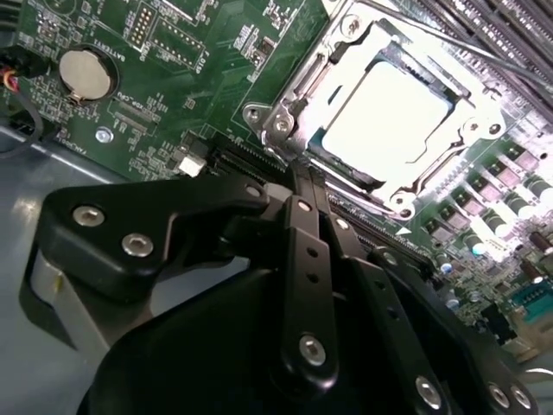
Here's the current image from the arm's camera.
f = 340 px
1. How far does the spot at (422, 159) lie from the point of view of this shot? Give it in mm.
Depth: 155 millimeters.
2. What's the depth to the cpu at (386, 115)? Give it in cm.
That's 14.3 centimeters.
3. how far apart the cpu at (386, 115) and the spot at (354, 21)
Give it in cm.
It comes to 3.9 centimeters.
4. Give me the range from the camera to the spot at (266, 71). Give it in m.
The depth is 0.142 meters.
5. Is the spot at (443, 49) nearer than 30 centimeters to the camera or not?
yep
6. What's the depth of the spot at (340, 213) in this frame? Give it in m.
About 0.178 meters from the camera.
